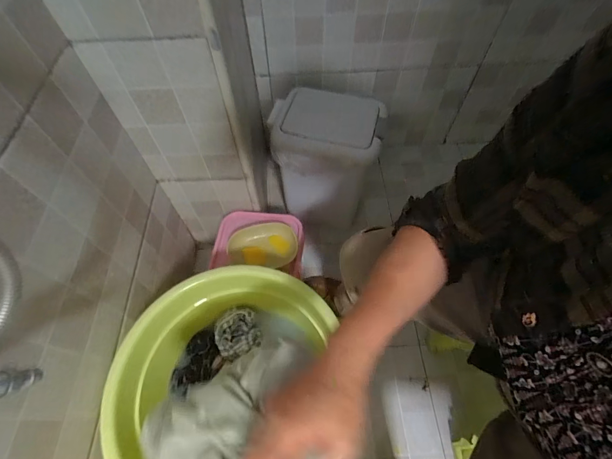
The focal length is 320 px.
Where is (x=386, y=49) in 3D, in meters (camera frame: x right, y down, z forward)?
(0.213, -0.473, 0.837)

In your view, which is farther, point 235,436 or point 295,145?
point 295,145

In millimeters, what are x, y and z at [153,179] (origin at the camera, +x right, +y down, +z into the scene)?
(-324, -105, 678)

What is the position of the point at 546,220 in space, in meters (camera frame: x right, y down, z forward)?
(0.183, -0.007, 0.242)

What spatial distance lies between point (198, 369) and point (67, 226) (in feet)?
1.102

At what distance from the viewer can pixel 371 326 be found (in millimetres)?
307

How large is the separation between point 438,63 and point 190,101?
70.4cm

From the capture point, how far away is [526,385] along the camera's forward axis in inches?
11.08

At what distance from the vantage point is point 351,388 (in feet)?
0.884

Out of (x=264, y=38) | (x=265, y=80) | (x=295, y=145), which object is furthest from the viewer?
(x=265, y=80)

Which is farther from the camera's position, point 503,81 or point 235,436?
point 503,81

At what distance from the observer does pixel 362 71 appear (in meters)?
0.886

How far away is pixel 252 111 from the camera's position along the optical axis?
893 mm

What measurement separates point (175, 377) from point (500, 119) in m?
1.223

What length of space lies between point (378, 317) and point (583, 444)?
17.2cm

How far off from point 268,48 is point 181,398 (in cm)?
83.4

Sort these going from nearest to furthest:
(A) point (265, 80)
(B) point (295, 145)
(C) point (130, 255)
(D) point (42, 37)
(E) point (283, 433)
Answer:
(E) point (283, 433), (D) point (42, 37), (C) point (130, 255), (B) point (295, 145), (A) point (265, 80)

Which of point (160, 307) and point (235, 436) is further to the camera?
point (160, 307)

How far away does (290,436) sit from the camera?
0.805 feet

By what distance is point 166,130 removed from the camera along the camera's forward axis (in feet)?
1.892

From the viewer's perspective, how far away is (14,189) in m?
0.345

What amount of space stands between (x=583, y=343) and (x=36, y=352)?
53.5 centimetres

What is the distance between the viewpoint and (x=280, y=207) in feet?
3.246
